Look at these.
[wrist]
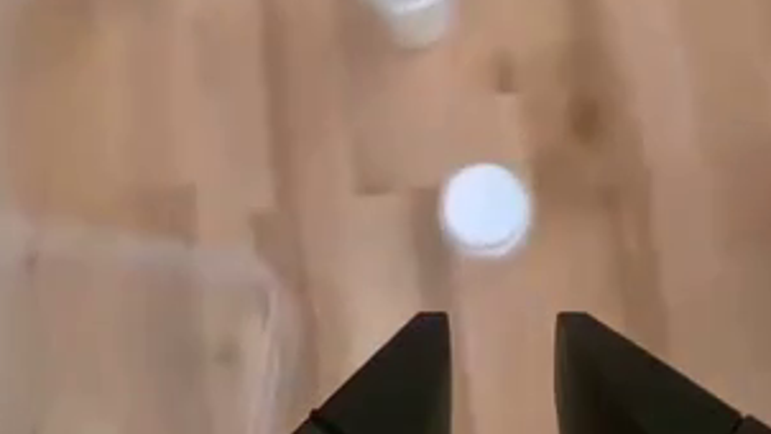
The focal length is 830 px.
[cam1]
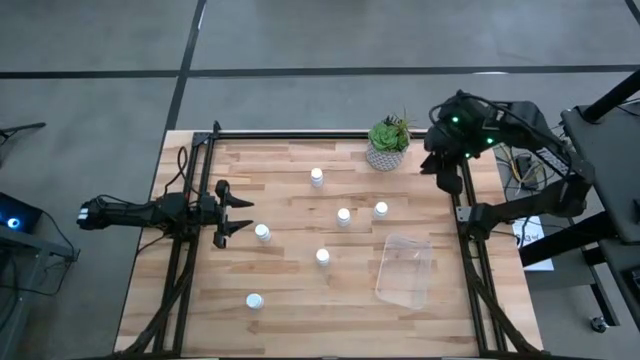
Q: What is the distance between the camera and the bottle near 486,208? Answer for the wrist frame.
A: 0.400m
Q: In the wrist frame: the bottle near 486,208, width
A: 0.044m
